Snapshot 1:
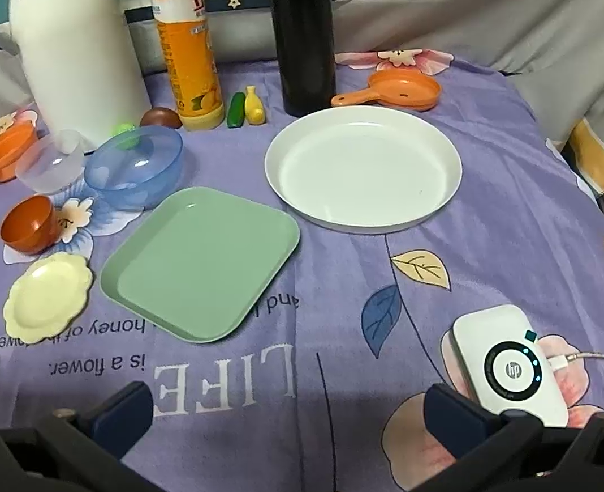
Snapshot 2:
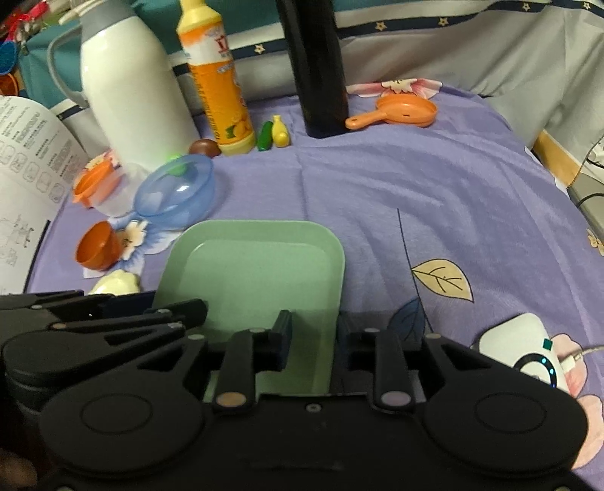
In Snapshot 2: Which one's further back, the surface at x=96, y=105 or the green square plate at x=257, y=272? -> The surface at x=96, y=105
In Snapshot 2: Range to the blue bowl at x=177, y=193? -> Approximately 34 centimeters
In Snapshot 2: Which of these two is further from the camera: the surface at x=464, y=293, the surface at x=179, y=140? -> The surface at x=179, y=140
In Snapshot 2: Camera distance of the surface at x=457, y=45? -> Approximately 32 centimeters
